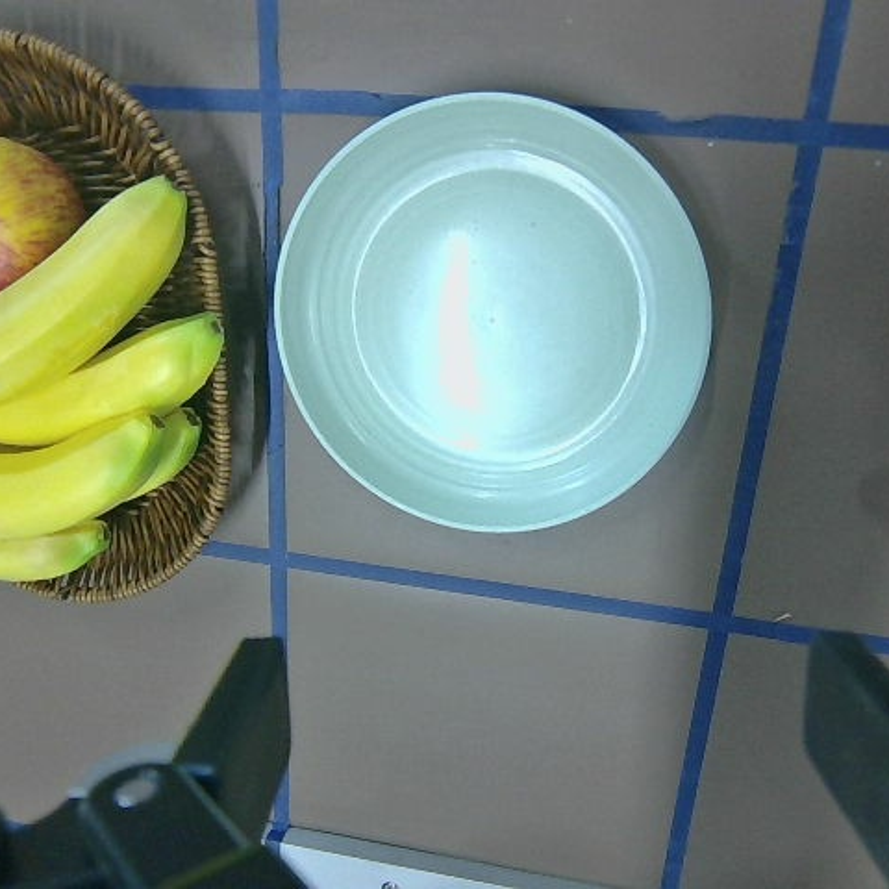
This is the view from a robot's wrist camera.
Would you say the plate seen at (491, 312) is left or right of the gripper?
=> left
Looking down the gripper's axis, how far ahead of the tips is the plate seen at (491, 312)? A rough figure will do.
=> approx. 26cm
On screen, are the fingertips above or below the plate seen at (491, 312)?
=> below
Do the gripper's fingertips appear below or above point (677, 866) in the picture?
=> above
